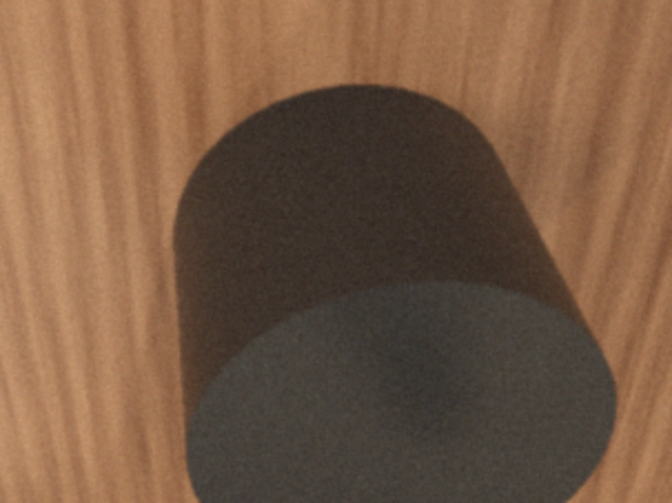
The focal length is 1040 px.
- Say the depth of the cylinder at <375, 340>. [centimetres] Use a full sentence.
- Along the camera's viewing axis, the cylinder at <375, 340> is 12.2 centimetres out.
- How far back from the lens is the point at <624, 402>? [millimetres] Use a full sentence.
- The point at <624, 402> is at a depth of 204 millimetres.
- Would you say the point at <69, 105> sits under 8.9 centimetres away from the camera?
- No
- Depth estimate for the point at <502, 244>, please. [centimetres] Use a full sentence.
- The z-distance from the camera to the point at <502, 244> is 12.8 centimetres.
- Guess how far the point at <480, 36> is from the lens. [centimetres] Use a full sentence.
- The point at <480, 36> is at a depth of 15.2 centimetres.
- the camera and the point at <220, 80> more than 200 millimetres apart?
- No
